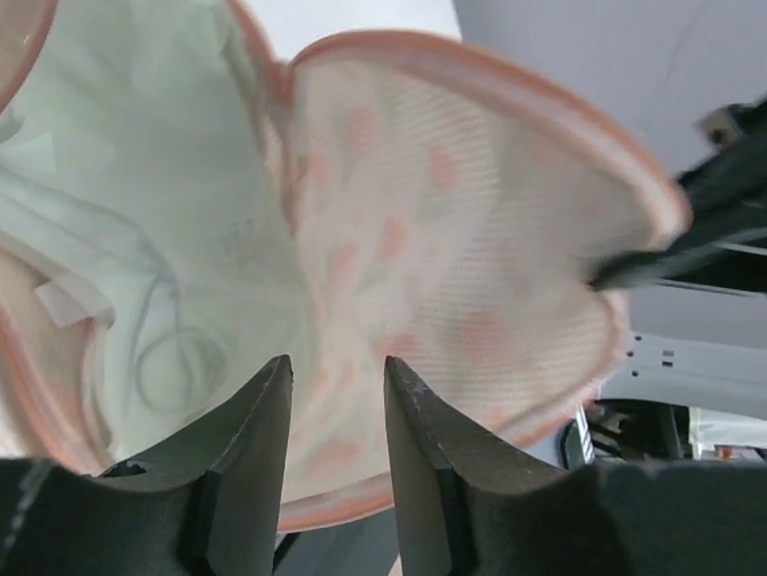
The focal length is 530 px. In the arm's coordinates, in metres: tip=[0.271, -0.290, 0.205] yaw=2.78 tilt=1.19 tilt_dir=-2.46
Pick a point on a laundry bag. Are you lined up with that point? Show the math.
Laundry bag: at (473, 244)
Where the gripper would land if lowered vertically: (48, 349)
Offset right in the picture ≈ 0.066 m
Offset up in the picture ≈ 0.042 m
Picture right, in the arm's axes = (cos(yaw), sin(yaw)) = (cos(2.78), sin(2.78)) = (-0.935, 0.354)
Picture up, in the arm's axes = (-sin(yaw), cos(yaw)) = (-0.354, -0.935)
Move = offset right · picture right + offset up · picture up = 0.066 · (-0.935, 0.354) + 0.042 · (-0.354, -0.935) = (-0.077, -0.016) m
Target = tip + move = (0.271, -0.290) + (-0.077, -0.016) = (0.194, -0.306) m
Distance to move = √((-0.077)² + (-0.016)²) = 0.079 m
Lined up (within 0.02 m)? 0.079 ≥ 0.02, so no
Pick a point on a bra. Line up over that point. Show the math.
Bra: at (71, 231)
Where the gripper would land if lowered vertically: (48, 349)
Offset right in the picture ≈ 0.010 m
Offset up in the picture ≈ 0.062 m
Picture right, in the arm's axes = (cos(yaw), sin(yaw)) = (cos(2.78), sin(2.78)) = (-0.935, 0.354)
Picture up, in the arm's axes = (-sin(yaw), cos(yaw)) = (-0.354, -0.935)
Move = offset right · picture right + offset up · picture up = 0.010 · (-0.935, 0.354) + 0.062 · (-0.354, -0.935) = (-0.031, -0.054) m
Target = tip + move = (0.271, -0.290) + (-0.031, -0.054) = (0.240, -0.344) m
Distance to move = √((-0.031)² + (-0.054)²) = 0.062 m
Already lined up (within 0.02 m)? 0.062 ≥ 0.02, so no
